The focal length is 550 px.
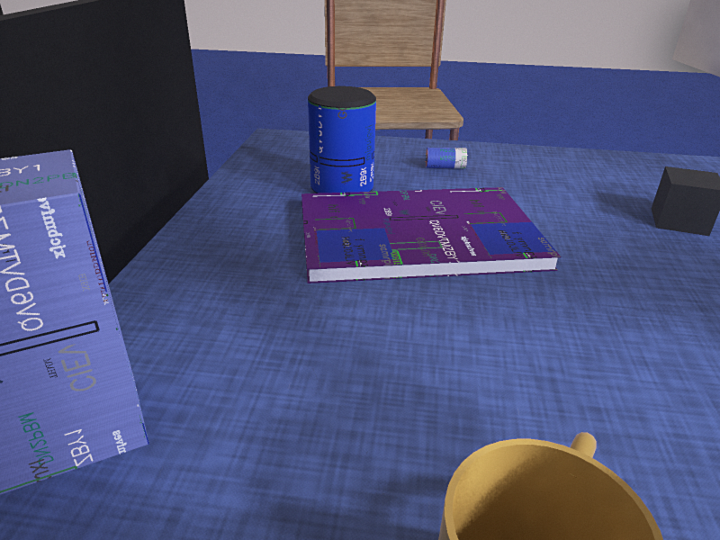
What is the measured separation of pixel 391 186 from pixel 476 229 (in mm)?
155

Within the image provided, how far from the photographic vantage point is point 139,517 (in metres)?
0.285

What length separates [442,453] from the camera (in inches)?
12.76

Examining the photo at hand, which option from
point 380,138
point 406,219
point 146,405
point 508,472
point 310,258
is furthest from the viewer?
point 380,138

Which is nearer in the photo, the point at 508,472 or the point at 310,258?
the point at 508,472

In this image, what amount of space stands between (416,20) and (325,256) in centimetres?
168.9

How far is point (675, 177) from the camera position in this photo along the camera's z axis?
56.2 centimetres

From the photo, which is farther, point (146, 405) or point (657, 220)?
point (657, 220)

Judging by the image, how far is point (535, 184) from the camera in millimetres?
667

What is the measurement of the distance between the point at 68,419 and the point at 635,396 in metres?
0.348

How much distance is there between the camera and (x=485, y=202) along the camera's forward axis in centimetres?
58.5

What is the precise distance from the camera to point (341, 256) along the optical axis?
0.484 metres

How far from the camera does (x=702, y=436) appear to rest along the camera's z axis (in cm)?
33.8

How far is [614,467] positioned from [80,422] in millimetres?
301

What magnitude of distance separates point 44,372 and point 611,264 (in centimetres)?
46.3

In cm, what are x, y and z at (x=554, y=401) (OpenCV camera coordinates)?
(12.8, 8.7, 36.1)

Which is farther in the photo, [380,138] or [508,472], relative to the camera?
[380,138]

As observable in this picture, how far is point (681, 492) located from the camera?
0.997 ft

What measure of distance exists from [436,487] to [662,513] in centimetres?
12.0

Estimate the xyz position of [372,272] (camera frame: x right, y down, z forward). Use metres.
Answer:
(0.011, 0.002, 0.478)

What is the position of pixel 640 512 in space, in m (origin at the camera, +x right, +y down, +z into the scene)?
(0.105, 0.091, 0.205)

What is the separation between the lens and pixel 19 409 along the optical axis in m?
0.275

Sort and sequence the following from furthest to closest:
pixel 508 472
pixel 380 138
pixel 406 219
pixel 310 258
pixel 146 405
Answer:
pixel 380 138 → pixel 406 219 → pixel 310 258 → pixel 146 405 → pixel 508 472
